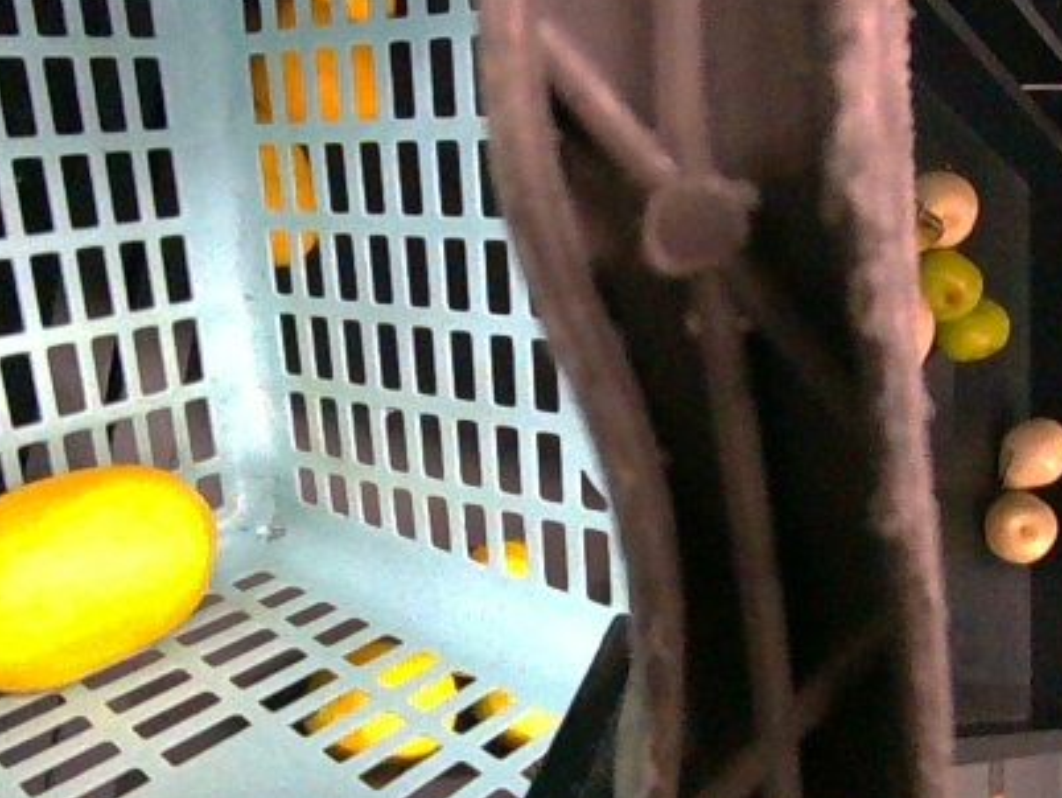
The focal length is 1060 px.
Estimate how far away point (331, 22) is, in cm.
30.0
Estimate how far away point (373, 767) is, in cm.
27.2
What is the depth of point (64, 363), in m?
0.315
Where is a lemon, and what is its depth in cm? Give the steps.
Position in the image: (67, 577)
Edge pixels: (23, 487), (106, 667)
Apparent span = √((106 - 23)² + (667 - 487)²) = 198 px
True span ≈ 5.5 cm
Depth = focal length · true span / apparent span = 1060 · 5.5 / 198 = 29.4 cm
